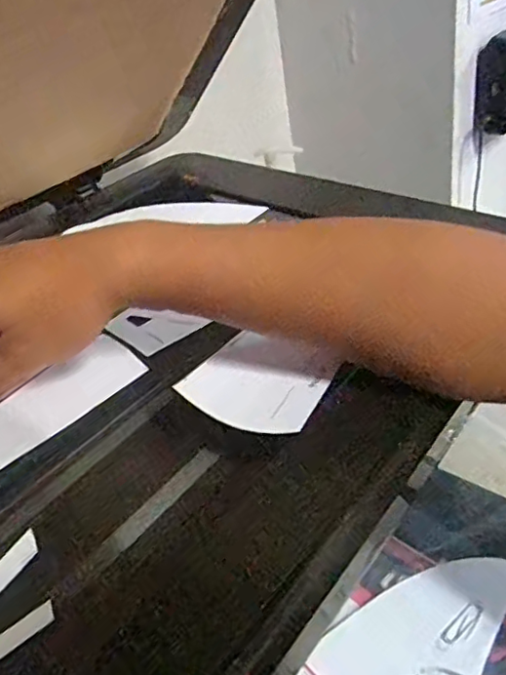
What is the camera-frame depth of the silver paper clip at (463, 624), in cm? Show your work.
Edge pixels: (478, 605), (447, 645)
Physical span across the view ≈ 2.8 cm
Apparent span = √((478 - 447)² + (645 - 605)²) = 51 px
Focal length ≈ 580 px
Depth = focal length × physical span / apparent span = 580 × 2.8 / 51 = 31.8 cm
